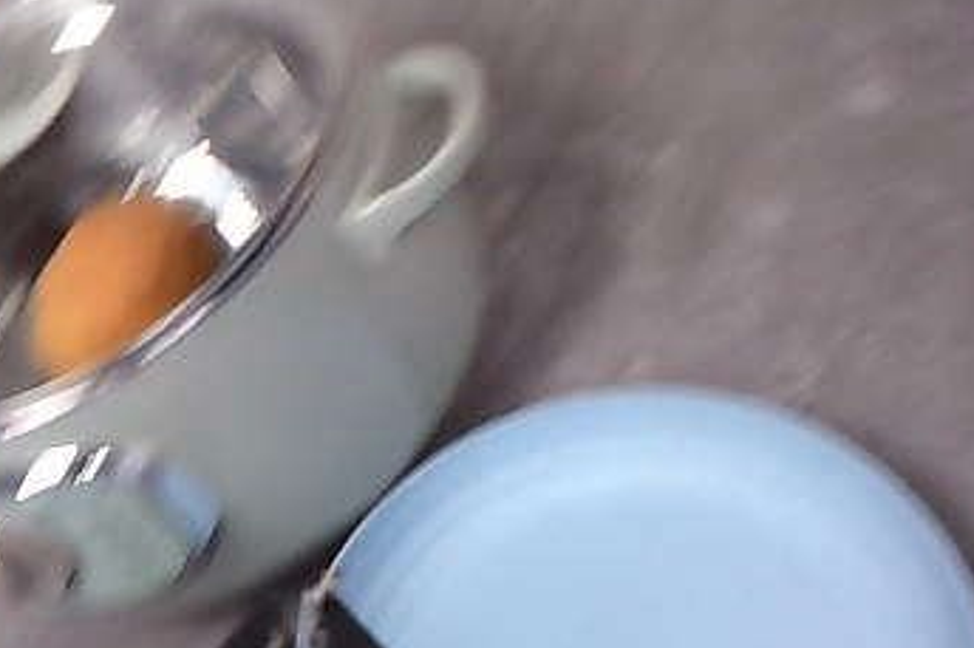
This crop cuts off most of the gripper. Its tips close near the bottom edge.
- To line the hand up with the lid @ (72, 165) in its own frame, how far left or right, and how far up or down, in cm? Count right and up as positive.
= -9.5, -3.8
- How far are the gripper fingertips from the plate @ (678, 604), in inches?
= 11.2
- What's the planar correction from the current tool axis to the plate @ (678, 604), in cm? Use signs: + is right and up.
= 11.6, -13.2
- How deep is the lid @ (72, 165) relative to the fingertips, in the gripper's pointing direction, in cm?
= 42.0
